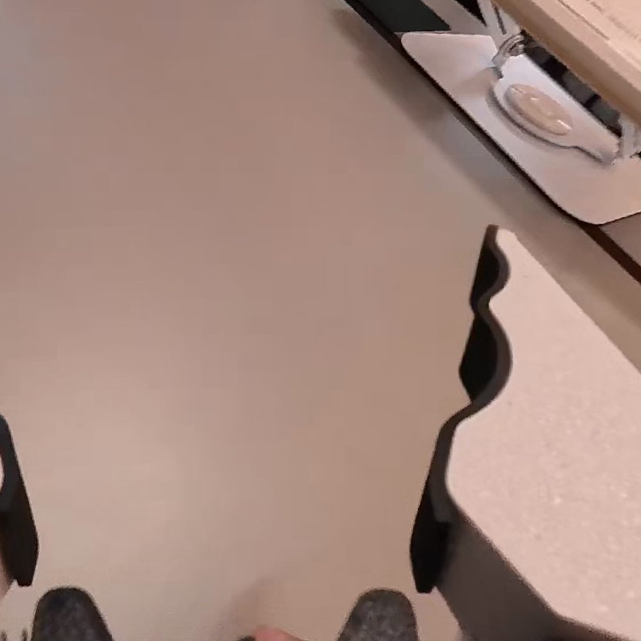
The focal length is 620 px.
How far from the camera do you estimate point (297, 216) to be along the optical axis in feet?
1.090

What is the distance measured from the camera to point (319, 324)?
29.5cm

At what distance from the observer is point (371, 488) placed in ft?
0.845

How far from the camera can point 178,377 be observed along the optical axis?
0.242m

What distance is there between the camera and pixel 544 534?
73 millimetres
